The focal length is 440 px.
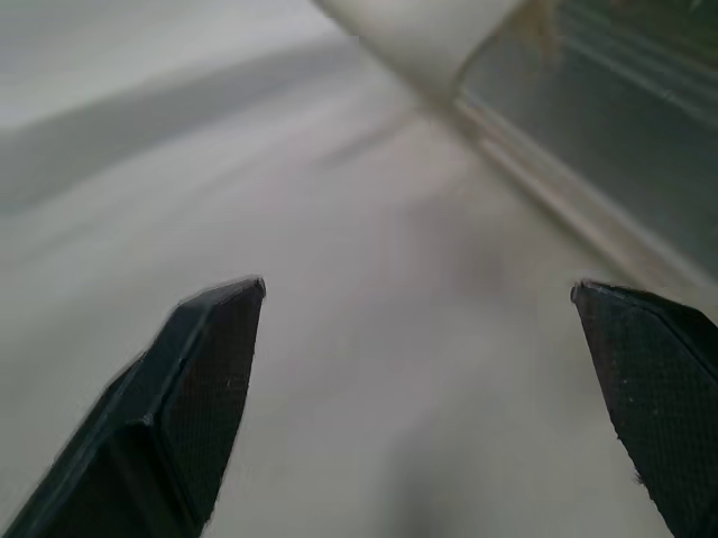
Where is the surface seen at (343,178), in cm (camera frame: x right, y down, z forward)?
(-0.6, -5.3, 26.3)

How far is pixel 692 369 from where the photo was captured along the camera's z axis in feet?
0.215

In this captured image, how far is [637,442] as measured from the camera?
0.255 feet

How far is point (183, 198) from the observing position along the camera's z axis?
0.258 m

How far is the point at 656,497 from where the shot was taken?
0.236ft

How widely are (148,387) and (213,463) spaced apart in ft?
0.062

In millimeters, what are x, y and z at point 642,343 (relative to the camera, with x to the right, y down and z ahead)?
(51, 13, 77)

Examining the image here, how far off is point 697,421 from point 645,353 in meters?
0.014

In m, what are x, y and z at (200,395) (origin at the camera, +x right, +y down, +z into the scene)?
(-0.023, 0.019, 0.067)

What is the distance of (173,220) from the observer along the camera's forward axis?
24.6 cm

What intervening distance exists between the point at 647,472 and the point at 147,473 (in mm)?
80

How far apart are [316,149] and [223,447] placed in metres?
0.232

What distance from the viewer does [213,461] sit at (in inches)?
2.80

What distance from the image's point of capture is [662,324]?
2.84 inches

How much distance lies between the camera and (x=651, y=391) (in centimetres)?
7.4

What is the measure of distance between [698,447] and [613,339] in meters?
0.026

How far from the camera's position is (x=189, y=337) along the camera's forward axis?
69 millimetres

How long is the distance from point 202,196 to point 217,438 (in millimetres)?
209
